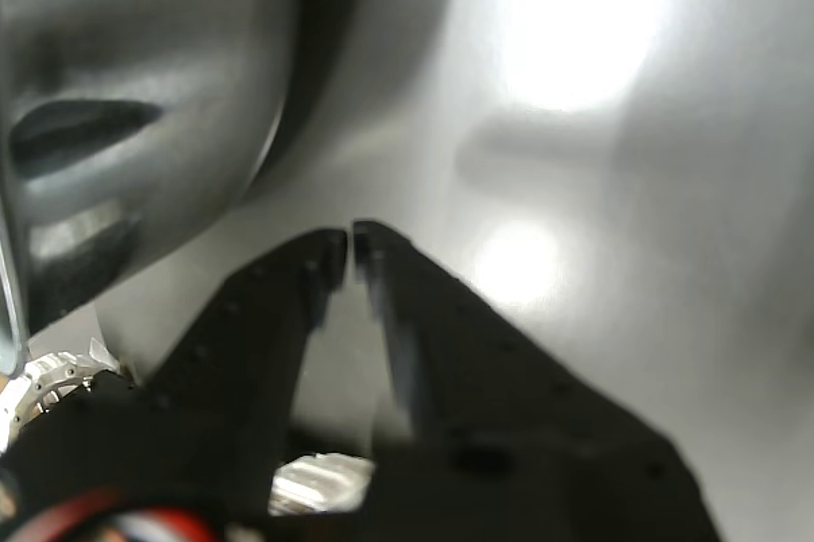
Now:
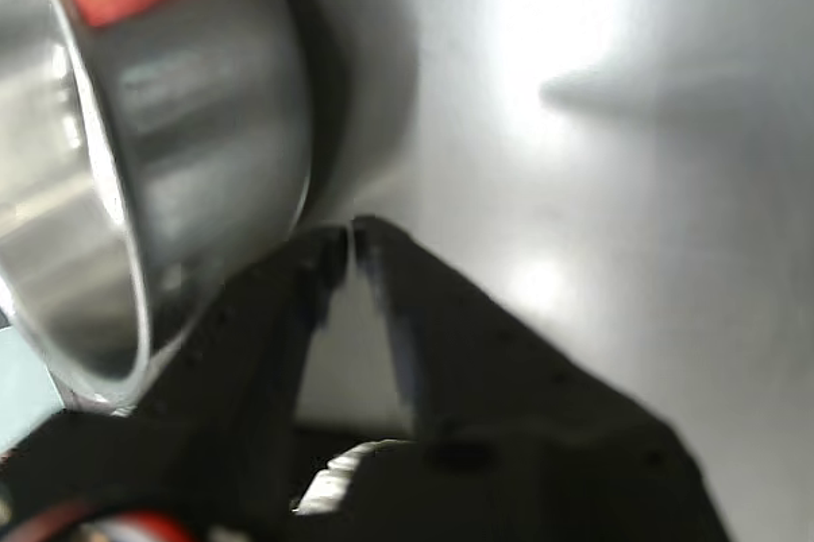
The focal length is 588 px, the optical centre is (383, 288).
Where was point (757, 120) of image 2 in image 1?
out of view
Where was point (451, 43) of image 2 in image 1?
out of view
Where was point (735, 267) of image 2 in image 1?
out of view
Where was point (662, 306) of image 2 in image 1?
[717, 361]
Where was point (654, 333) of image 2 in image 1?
[697, 391]
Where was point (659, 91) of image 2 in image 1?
[778, 82]
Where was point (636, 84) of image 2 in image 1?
[749, 66]
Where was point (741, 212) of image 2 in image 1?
out of view
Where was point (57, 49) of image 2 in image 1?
out of view
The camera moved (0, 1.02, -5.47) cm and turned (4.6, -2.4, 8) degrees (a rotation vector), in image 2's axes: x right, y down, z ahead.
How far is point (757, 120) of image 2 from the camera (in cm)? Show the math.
Match in image 1: out of view, so can't triangulate
Depth ~ 13.0 cm
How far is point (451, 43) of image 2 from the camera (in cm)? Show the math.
Match in image 1: out of view, so can't triangulate
Depth ~ 17.3 cm
